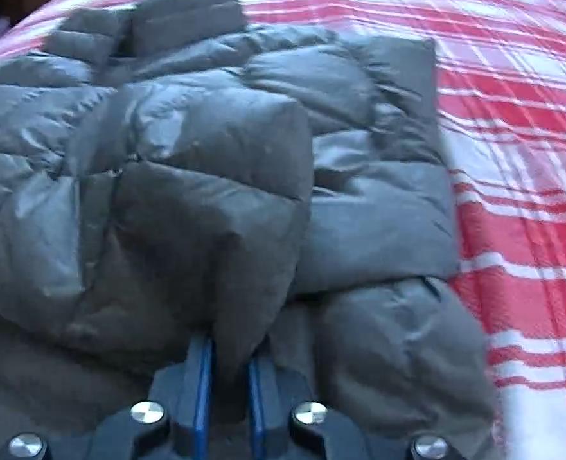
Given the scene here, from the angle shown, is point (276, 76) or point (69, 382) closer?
point (69, 382)

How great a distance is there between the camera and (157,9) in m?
0.303

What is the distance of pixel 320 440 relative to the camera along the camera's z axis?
2.79 inches

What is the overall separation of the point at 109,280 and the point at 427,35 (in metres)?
0.375

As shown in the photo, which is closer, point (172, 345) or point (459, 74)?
point (172, 345)

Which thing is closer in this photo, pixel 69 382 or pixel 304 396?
pixel 304 396

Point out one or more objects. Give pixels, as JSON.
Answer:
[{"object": "grey puffer jacket", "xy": [81, 185]}]

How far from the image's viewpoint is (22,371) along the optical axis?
0.405 feet

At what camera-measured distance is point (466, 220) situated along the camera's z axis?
0.193 meters

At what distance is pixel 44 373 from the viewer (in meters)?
0.123

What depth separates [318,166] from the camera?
0.578ft

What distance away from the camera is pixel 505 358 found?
143 mm

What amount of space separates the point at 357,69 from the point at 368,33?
0.164 meters

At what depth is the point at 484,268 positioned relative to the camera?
0.174m

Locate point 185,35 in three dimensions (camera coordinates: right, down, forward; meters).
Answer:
(-0.078, -0.169, 0.303)

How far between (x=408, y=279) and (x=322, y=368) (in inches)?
1.68

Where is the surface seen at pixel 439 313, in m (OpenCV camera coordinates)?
(0.053, 0.027, 0.122)

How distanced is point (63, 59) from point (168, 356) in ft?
1.008
